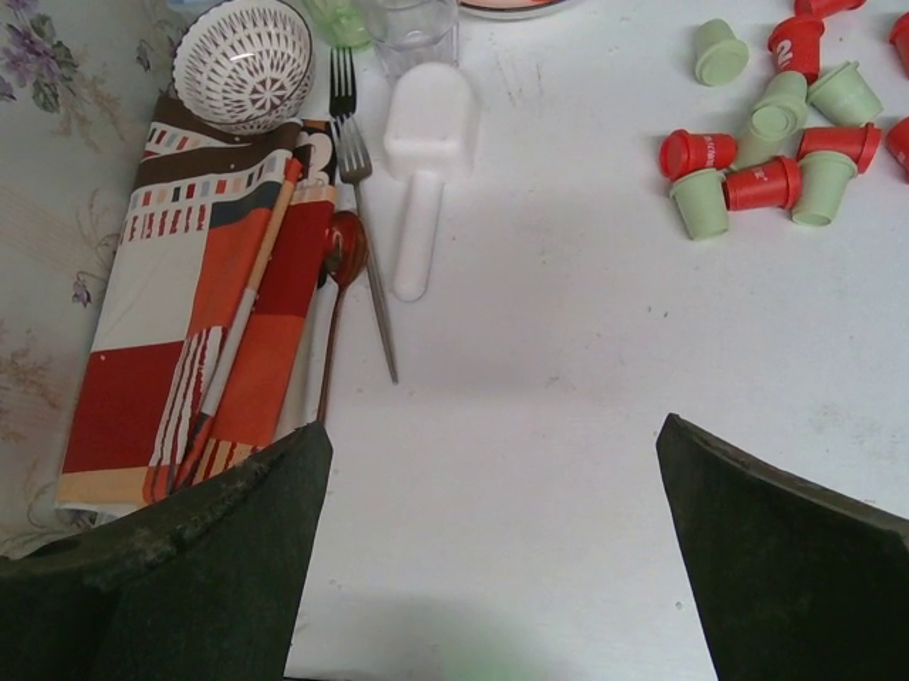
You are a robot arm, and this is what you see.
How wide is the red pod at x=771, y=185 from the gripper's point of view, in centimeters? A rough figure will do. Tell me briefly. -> It's about 3 cm across.
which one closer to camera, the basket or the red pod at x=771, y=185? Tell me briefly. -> The red pod is closer to the camera.
